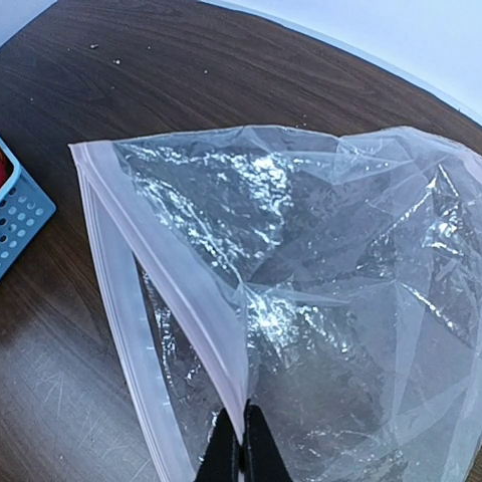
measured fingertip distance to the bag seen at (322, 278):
20.2cm.
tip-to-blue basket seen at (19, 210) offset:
Left: 21.0cm; up: 0.2cm; forward: 19.9cm.
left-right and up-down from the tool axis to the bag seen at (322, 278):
Right: 6.8cm; down: 5.6cm.
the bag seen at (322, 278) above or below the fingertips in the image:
Above.
